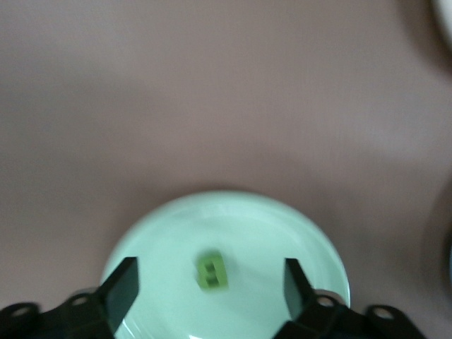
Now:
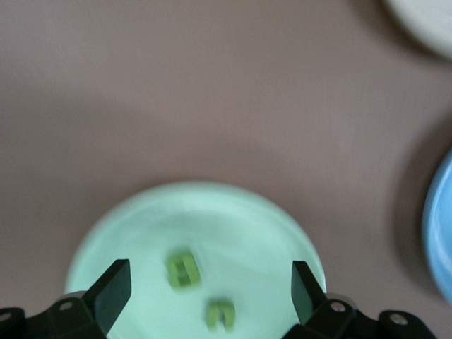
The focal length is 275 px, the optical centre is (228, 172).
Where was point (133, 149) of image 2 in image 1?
[173, 154]
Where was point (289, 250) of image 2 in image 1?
[314, 259]
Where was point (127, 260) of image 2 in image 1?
on the gripper
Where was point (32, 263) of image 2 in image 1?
[72, 254]
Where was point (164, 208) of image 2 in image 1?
[200, 213]
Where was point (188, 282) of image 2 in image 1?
[217, 283]
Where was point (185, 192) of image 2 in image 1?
[223, 200]
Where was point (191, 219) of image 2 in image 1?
[224, 224]
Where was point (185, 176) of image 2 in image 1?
[220, 183]
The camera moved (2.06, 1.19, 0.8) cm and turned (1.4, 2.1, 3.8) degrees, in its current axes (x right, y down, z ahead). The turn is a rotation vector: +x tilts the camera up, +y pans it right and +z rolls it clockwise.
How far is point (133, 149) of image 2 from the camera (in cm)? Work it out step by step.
Match in image 1: (173, 154)
Lens distortion: small
With the camera's turn undone = (173, 154) rotated by (-1.4, -2.1, -3.8) degrees = (162, 165)
Disparity in x = 162 - 133 = 29 px
Pixels from centre = 162 - 228 = -66 px
Depth = (focal length · move right - pixels from centre · move ahead) / disparity = (275 · 2.06 - (-66) · 0.8) / 29 = (566.5 - (-52.8)) / 29 = 619.3 / 29 = 21.4 cm
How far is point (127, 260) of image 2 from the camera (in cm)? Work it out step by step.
Match in image 1: it moves with the camera, so can't triangulate
Depth by eye ≈ 14.7 cm
